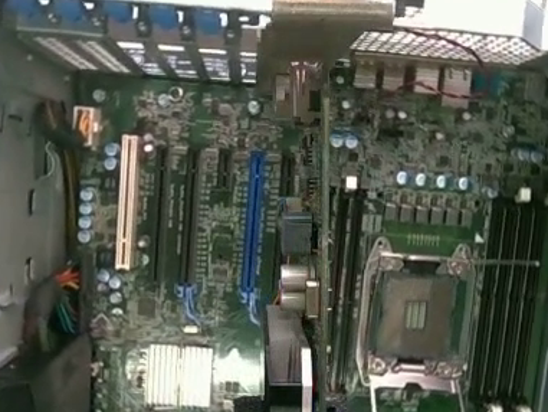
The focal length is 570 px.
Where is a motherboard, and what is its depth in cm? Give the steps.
Location: (425, 183)
Edges: (85, 267), (545, 267)
Span in the image = 545 - 85 = 460 px
Actual span ≈ 30.9 cm
Distance = focal length × actual span / span in the image = 570 × 30.9 / 460 = 38.3 cm
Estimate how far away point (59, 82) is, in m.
0.341
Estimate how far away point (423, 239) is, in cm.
38.1
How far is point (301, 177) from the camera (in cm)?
37.4
